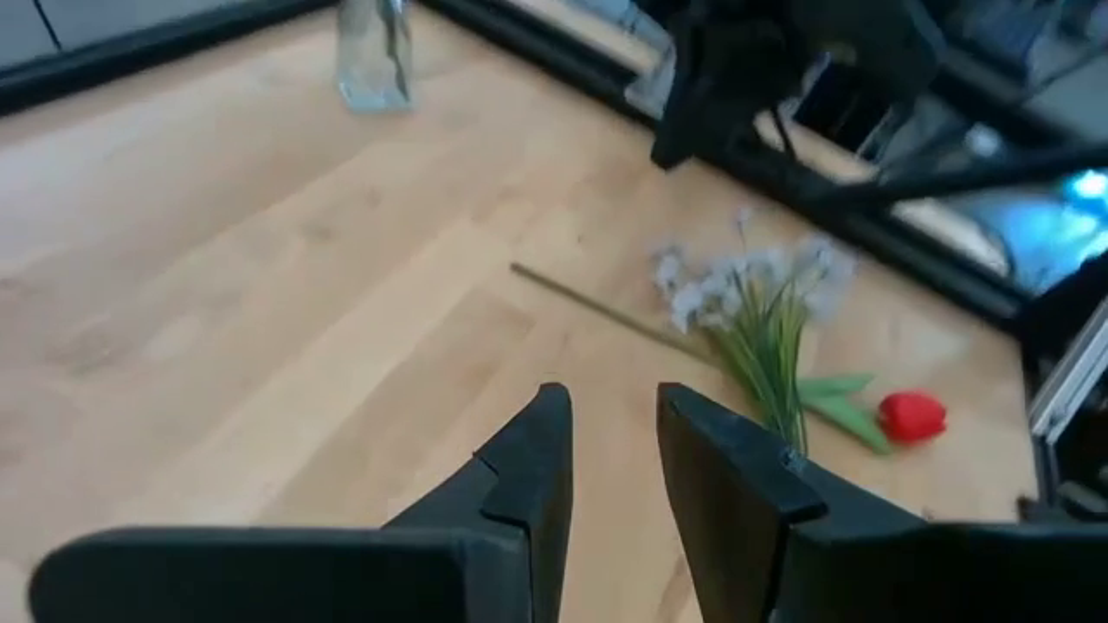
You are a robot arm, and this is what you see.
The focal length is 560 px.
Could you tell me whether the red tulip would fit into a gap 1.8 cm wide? no
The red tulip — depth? Around 38.9 cm.
